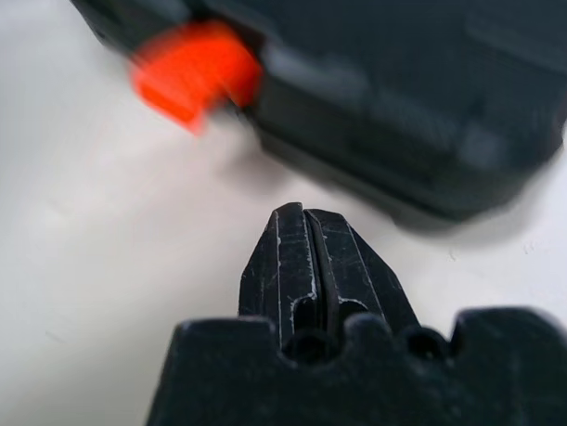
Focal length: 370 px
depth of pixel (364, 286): 70 mm
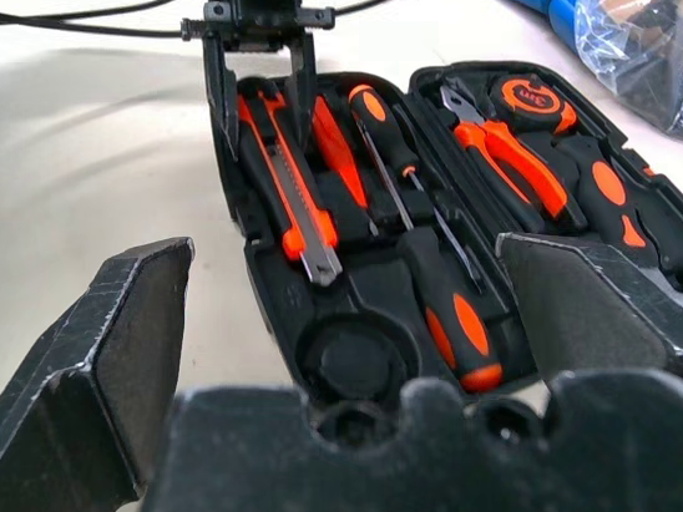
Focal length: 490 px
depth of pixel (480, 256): 285 mm
